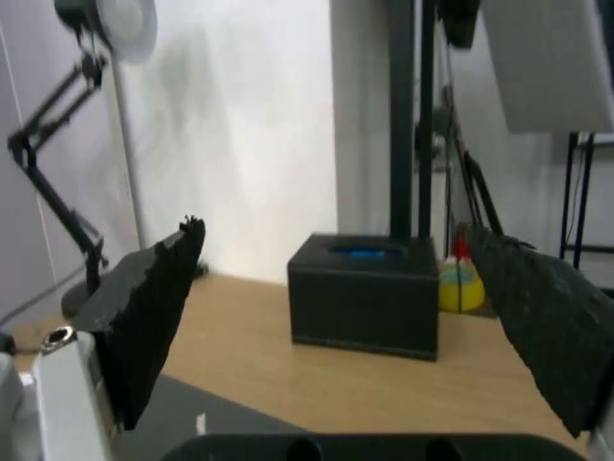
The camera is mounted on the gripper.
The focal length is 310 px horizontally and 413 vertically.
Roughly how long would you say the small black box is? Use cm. 19.9 cm
